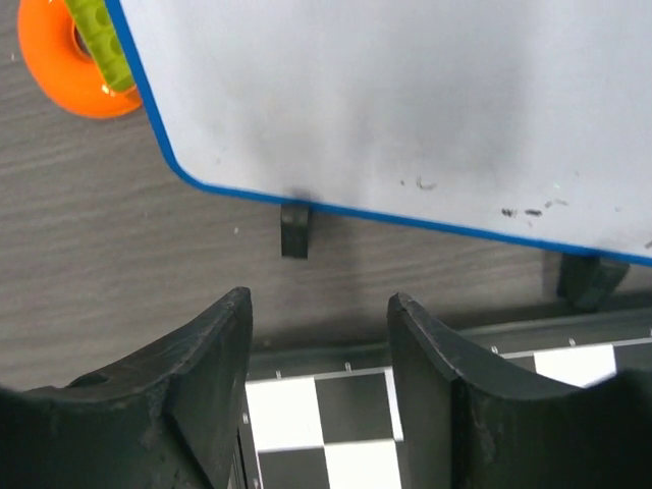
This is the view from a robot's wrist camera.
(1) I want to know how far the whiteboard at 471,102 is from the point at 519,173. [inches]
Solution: 1.6
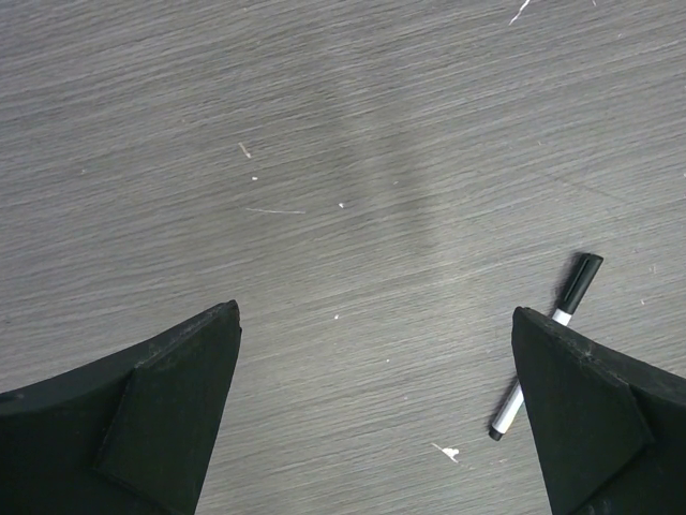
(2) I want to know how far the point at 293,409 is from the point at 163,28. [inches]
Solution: 9.9
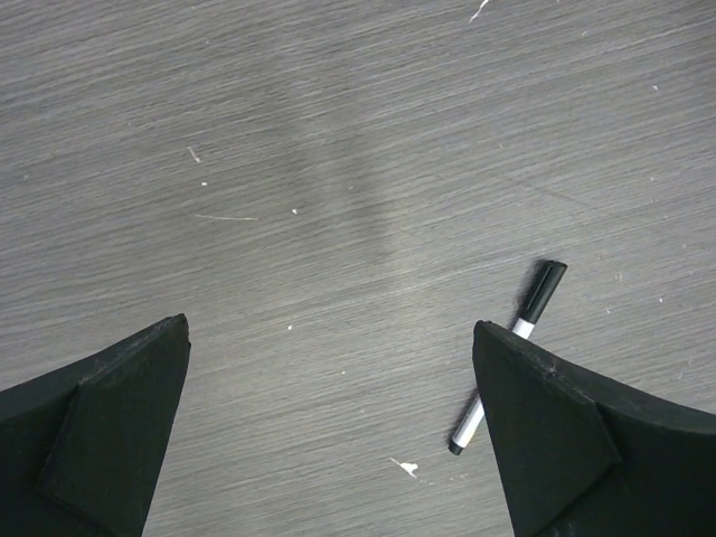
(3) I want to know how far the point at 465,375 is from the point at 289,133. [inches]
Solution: 7.4
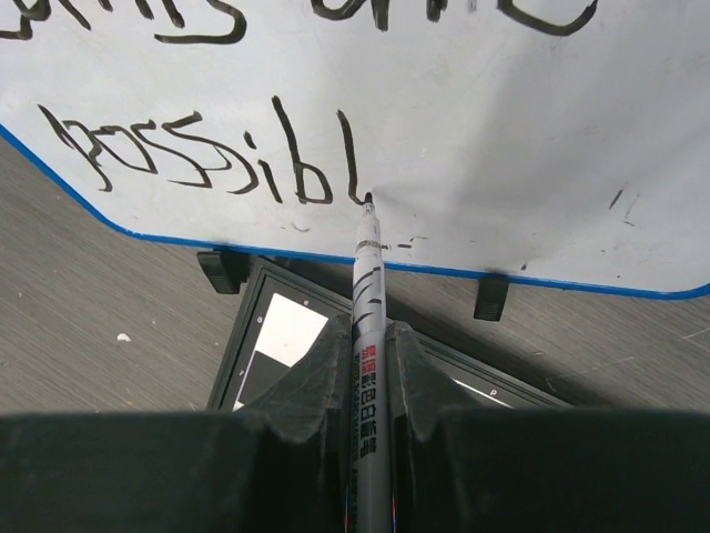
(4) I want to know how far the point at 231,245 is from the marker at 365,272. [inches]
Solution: 4.9
